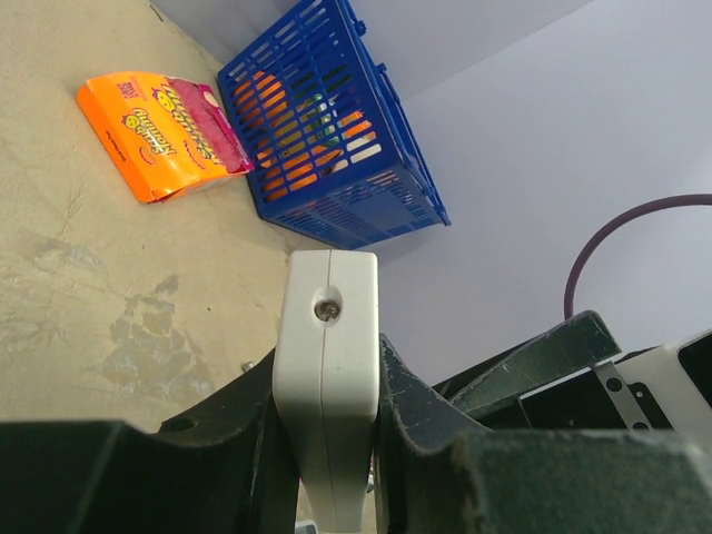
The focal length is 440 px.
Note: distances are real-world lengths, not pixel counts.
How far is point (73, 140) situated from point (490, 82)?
793 millimetres

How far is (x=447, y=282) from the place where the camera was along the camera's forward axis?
34.34 inches

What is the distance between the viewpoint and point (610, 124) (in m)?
0.80

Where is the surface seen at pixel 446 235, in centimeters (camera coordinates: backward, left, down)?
(-88.3, -17.0, -7.2)

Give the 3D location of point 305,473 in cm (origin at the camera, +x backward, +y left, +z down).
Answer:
(-11.4, 1.5, 5.3)

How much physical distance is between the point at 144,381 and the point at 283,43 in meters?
0.47

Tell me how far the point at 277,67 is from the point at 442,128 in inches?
17.47

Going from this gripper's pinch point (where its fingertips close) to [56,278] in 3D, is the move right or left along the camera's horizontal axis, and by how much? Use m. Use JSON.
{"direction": "left", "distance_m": 0.182}

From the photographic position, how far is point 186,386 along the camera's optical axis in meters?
0.33

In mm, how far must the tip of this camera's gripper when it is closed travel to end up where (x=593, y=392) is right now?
129

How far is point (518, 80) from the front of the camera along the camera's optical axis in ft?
2.84

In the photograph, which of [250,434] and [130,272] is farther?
[130,272]

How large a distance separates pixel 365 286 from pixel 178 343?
29.6 cm

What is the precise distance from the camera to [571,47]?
0.84 meters

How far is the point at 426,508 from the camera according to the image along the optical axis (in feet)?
0.16

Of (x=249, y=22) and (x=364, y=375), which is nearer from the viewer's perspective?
(x=364, y=375)

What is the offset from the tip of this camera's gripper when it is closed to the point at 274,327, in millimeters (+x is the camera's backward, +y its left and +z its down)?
(-341, 92, 40)

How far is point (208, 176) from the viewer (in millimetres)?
394

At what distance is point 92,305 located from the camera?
0.28 metres

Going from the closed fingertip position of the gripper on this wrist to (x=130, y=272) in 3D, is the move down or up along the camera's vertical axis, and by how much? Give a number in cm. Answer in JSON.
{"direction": "up", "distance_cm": 2.3}

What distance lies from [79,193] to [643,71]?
92.3 centimetres

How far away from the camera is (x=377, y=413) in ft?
0.28

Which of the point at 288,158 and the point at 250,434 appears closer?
the point at 250,434

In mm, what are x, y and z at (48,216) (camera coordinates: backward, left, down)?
(-277, 203, -35)

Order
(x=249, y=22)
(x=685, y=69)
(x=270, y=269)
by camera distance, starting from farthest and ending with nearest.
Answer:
1. (x=685, y=69)
2. (x=249, y=22)
3. (x=270, y=269)

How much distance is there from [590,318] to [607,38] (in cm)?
86.7

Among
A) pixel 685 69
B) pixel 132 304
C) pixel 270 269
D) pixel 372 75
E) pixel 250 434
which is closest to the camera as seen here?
pixel 250 434
